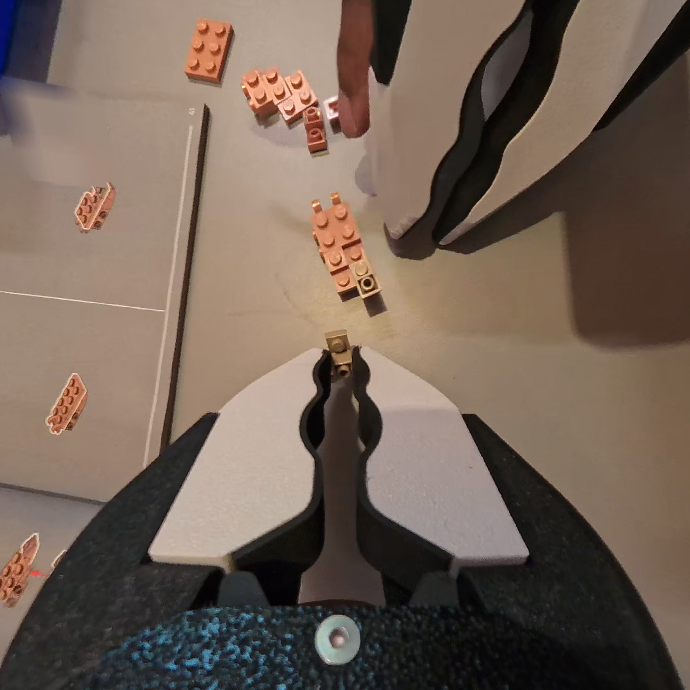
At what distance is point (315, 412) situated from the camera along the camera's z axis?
0.098 m

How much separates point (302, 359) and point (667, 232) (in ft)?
0.485

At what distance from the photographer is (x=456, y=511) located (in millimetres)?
67

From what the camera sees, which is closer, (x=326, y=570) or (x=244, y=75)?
(x=326, y=570)

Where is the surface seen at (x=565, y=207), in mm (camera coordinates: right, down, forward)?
(87, -52, 156)

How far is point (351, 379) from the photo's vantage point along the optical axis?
0.522ft

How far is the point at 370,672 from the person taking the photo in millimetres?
42

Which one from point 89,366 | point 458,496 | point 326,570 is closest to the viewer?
point 458,496

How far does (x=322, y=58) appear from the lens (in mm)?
176

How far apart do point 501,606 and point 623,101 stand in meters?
0.134

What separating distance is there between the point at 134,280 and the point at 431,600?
0.573 feet

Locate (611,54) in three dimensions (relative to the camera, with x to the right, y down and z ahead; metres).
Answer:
(0.068, -0.072, 0.105)

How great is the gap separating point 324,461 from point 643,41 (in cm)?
15.9

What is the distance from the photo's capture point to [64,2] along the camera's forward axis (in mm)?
196

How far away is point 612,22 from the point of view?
10.0 cm

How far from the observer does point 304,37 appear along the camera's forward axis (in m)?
0.178

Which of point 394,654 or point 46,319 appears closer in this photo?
point 394,654

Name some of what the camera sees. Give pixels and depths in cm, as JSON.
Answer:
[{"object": "grey instruction booklet", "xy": [41, 299], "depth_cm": 17.7}, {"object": "loose orange plate", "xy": [208, 49], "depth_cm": 18.0}]
